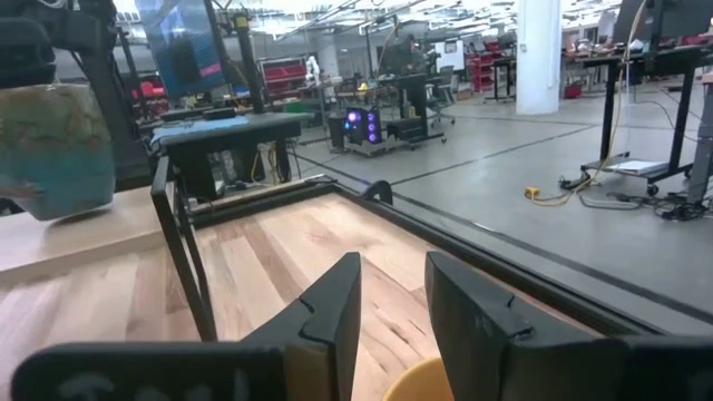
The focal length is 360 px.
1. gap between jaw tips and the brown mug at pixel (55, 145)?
~33.3 cm
